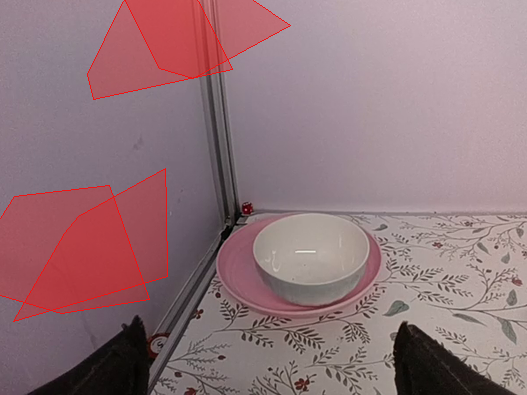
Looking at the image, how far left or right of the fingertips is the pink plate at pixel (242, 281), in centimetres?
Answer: 3.2 centimetres to the left
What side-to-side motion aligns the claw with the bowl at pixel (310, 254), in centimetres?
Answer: 4.4 centimetres to the right
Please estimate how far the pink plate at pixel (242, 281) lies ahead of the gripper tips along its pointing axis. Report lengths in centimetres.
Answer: 19.0 centimetres
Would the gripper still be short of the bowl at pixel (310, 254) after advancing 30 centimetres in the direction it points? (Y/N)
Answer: N
